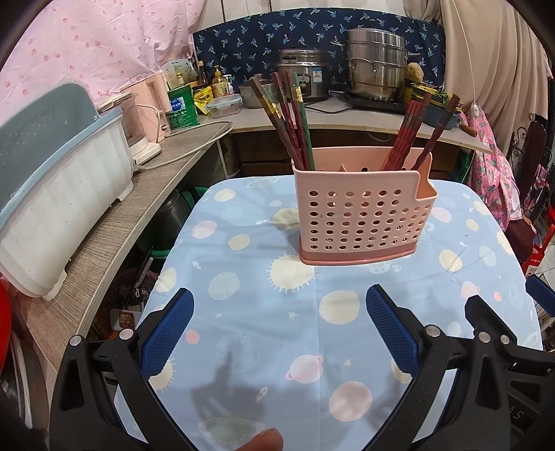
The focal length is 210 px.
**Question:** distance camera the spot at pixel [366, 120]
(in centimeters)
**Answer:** 63.8

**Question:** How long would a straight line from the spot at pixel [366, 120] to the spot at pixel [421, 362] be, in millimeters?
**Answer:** 763

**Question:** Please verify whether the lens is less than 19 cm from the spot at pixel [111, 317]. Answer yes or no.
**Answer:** No

